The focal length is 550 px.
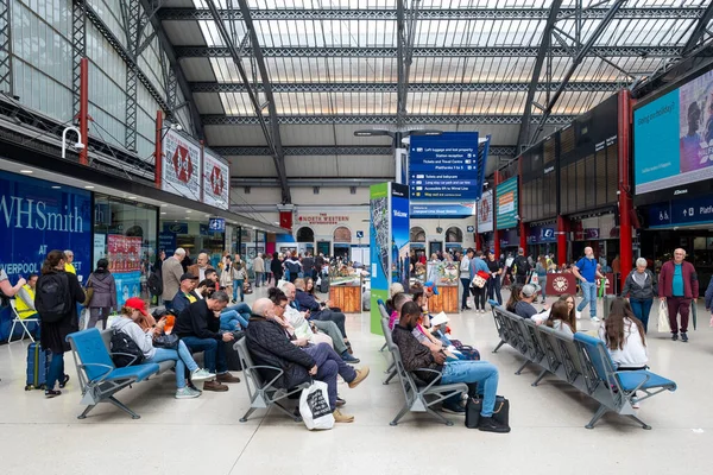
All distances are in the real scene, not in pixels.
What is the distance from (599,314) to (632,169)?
4.92 meters

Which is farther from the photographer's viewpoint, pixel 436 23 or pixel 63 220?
pixel 436 23

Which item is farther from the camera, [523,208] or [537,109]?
[537,109]

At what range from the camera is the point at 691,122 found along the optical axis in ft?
42.9

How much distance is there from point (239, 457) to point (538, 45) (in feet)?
95.9

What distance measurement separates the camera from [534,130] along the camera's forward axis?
34.4m

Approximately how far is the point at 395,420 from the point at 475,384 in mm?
825

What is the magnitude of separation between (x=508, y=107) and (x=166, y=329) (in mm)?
31130

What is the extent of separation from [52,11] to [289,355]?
1628 centimetres

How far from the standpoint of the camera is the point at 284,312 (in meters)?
6.34

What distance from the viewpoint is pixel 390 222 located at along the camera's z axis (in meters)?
9.96

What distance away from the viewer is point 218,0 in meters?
27.8

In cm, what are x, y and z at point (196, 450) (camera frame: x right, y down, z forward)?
(-124, 166, 430)

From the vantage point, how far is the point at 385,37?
29.9 meters

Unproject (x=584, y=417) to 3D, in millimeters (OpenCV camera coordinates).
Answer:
(2123, 1680, 5176)

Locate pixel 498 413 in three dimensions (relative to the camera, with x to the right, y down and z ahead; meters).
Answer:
(1.22, 1.52, 4.78)

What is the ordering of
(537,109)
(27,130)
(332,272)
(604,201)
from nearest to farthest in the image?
(27,130), (604,201), (332,272), (537,109)

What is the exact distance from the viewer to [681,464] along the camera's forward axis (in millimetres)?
4000

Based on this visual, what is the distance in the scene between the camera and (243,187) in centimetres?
3975

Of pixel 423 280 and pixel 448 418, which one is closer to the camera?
pixel 448 418

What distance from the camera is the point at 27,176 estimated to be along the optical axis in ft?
31.2

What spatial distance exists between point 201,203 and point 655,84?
1315cm

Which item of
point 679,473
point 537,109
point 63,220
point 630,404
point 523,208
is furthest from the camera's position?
point 537,109
